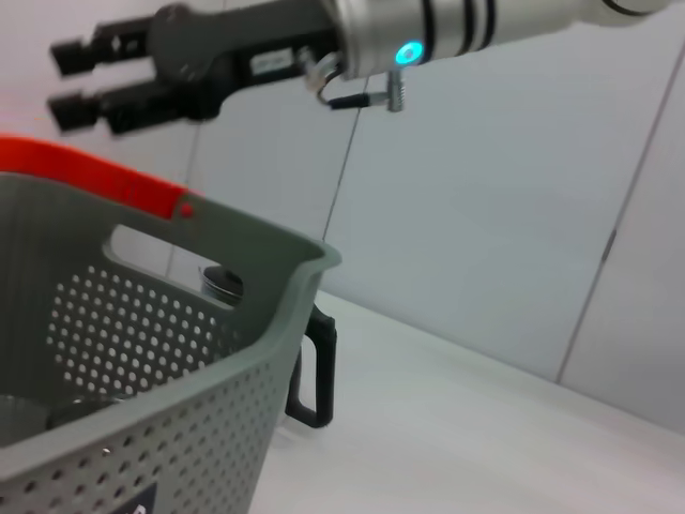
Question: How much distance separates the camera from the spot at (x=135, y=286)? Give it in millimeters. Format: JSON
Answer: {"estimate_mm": 447}

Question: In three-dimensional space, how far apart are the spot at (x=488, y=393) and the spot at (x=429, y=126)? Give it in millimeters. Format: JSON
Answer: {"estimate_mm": 385}

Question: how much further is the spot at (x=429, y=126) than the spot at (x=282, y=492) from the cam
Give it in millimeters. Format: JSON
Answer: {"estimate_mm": 462}

